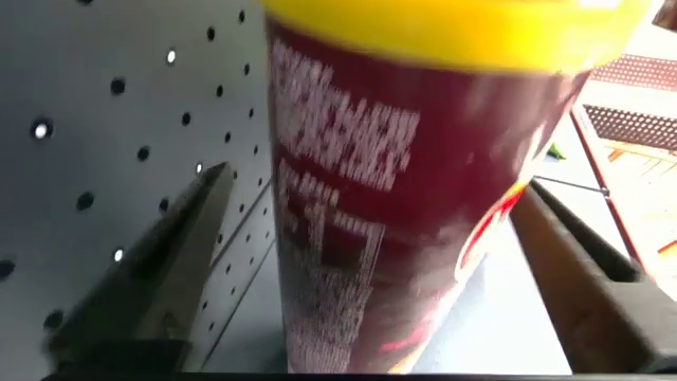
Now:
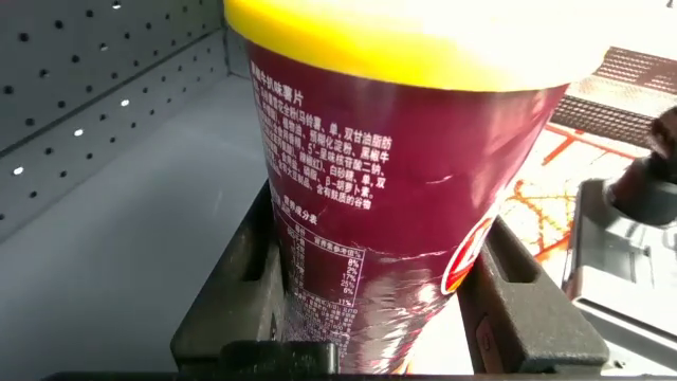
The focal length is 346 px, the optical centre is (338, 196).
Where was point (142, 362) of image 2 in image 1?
out of view
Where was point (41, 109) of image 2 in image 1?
[229, 220]
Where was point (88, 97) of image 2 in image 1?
[259, 192]
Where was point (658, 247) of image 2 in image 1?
out of view
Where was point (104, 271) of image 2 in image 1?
out of view
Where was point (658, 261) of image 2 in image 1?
out of view
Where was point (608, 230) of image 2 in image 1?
out of view
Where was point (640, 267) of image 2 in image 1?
out of view
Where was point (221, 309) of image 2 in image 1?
on the gripper
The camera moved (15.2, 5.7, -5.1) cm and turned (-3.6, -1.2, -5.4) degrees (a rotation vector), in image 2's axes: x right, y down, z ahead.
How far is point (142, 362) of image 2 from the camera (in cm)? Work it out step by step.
In image 1: out of view, so can't triangulate
Depth by eye ≈ 19.6 cm
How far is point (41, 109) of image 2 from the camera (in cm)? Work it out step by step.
In image 1: (229, 220)
Lens distortion: small
Corrected for the turn = (229, 220) rotated by (3.6, 1.2, 5.4) degrees = (236, 188)
Disparity in x = 236 - 41 = 195 px
Pixels from centre = 236 - 338 = -102 px
Depth = (focal length · move right - pixels from centre · move ahead) / disparity = (346 · 15.2 - (-102) · (-5.1)) / 195 = (5259.2 - 520.2) / 195 = 4739 / 195 = 24.3 cm
